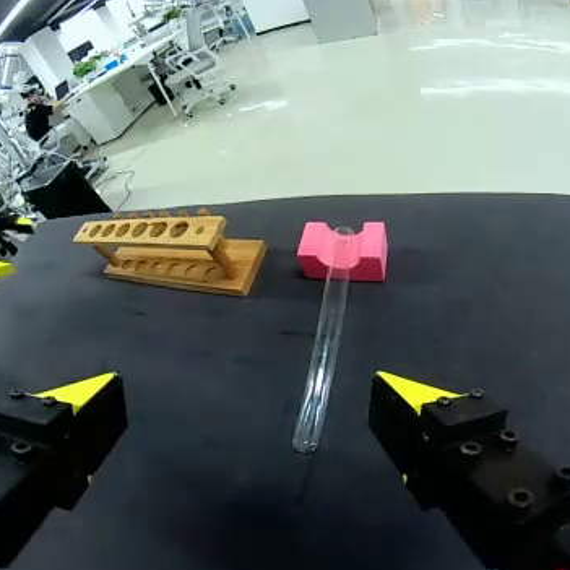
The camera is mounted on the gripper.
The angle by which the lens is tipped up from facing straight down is 39 deg.
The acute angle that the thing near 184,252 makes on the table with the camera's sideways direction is 12 deg.
